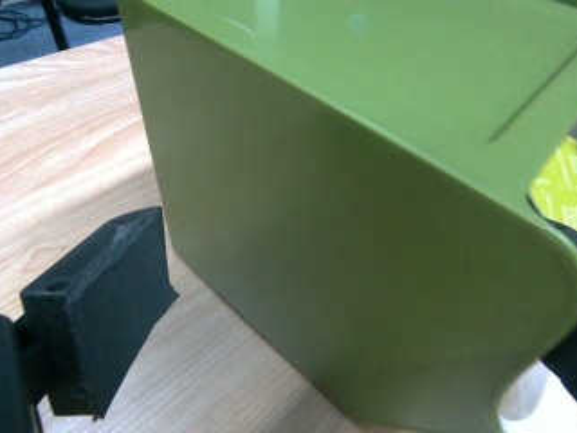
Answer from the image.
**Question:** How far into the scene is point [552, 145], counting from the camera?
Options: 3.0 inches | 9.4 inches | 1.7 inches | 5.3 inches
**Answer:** 3.0 inches

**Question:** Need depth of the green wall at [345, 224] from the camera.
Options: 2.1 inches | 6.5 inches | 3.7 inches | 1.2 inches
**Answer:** 3.7 inches

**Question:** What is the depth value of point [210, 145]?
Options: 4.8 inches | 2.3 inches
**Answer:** 4.8 inches

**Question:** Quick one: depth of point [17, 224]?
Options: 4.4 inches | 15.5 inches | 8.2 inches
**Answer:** 8.2 inches

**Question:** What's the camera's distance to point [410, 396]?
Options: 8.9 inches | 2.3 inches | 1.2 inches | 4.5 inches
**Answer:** 4.5 inches

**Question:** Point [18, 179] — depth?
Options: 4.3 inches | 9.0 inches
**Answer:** 9.0 inches

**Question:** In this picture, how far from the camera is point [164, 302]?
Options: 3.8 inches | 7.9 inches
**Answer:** 3.8 inches

